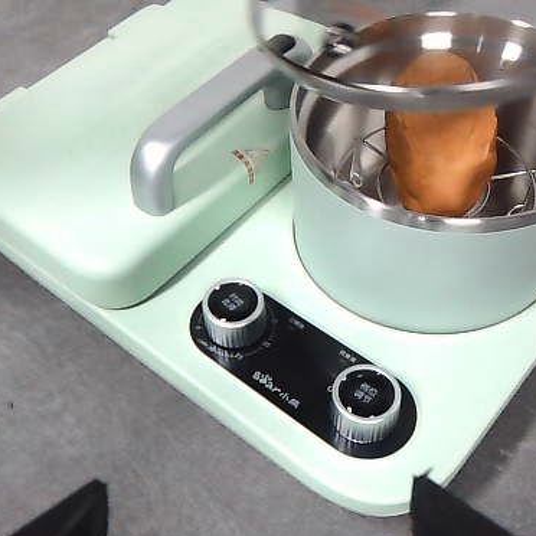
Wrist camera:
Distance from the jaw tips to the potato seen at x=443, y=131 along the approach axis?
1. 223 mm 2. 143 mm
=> 1.
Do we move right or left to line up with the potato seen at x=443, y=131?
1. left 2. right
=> 2.
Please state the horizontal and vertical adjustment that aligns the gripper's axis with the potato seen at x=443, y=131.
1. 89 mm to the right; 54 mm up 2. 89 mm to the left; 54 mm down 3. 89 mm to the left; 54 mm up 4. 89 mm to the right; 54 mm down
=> 1.
